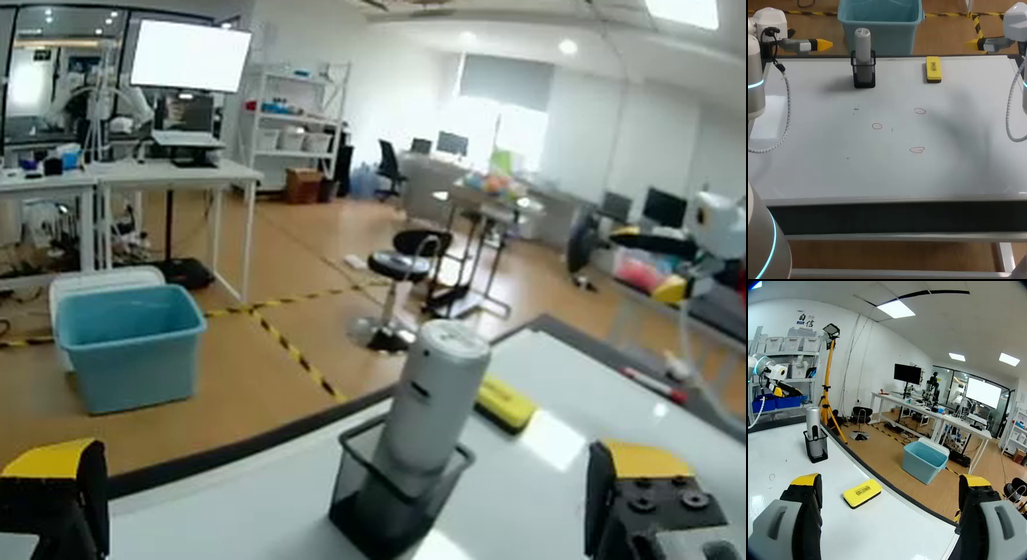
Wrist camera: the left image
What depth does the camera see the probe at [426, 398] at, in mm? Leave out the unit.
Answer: 235
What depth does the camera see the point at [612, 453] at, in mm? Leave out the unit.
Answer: 82
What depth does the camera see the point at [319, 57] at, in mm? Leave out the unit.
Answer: 4638
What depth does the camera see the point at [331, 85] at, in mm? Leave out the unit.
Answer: 4837
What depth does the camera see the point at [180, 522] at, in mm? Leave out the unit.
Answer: 269
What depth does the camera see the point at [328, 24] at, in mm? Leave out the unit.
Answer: 4490
